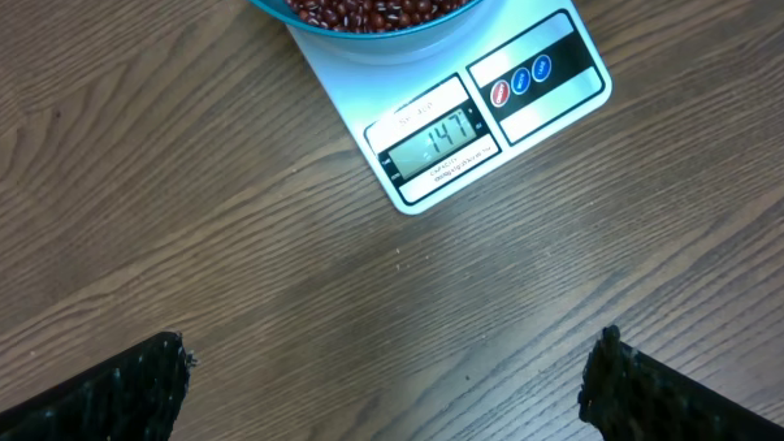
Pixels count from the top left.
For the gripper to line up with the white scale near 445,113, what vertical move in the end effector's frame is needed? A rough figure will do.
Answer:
A correction of 1 cm up.
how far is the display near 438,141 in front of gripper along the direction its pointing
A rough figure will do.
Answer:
18 cm from the fingertips.
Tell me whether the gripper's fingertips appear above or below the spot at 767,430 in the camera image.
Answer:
The gripper's fingertips appear above the spot at 767,430 in the camera image.
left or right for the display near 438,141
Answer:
Right.
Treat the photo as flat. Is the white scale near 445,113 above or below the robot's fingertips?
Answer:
The white scale near 445,113 appears above the robot's fingertips in the photo.
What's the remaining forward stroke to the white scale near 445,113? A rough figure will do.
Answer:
Still 18 cm.
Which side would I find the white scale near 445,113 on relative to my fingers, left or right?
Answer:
I'd say right.
